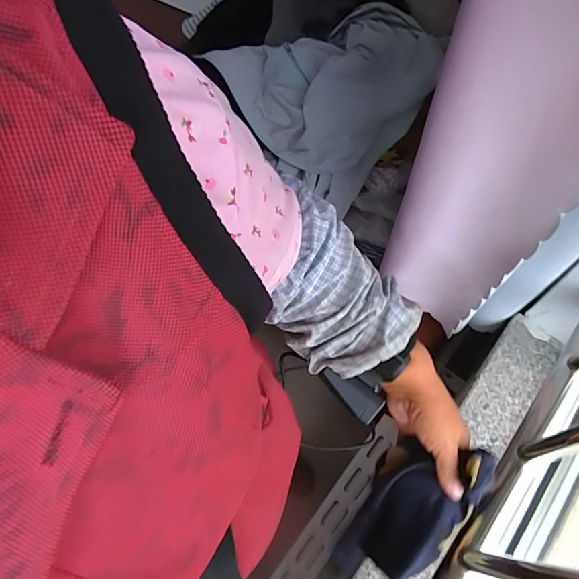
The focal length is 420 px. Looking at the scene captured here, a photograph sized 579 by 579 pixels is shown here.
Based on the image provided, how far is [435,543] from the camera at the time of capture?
0.393m

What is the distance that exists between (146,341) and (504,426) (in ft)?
1.817

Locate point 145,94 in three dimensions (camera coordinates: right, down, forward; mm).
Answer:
(-56, -76, 167)

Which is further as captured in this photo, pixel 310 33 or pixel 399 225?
pixel 310 33

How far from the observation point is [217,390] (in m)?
0.213

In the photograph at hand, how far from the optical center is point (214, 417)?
8.57 inches

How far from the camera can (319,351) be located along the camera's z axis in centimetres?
39.7

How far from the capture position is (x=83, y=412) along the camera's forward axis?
174 millimetres

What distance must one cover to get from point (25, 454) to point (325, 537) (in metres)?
0.687

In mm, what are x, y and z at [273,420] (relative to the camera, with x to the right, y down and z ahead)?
(-14, 116, 369)

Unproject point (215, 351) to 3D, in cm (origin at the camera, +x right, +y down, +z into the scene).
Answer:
(-3.6, 3.0, 20.5)

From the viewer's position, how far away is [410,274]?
645mm

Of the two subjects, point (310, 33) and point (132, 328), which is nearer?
point (132, 328)

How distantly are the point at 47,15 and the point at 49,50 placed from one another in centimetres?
1.4

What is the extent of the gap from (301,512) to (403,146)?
91.7 cm

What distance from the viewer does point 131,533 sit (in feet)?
0.725

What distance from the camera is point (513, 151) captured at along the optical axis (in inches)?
16.96

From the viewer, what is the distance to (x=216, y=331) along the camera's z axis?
0.666 ft

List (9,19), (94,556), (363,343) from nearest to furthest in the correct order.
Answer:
(9,19) → (94,556) → (363,343)

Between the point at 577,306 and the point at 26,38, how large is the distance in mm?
634

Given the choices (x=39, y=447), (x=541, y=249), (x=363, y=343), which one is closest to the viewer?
(x=39, y=447)

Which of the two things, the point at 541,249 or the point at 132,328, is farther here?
the point at 541,249
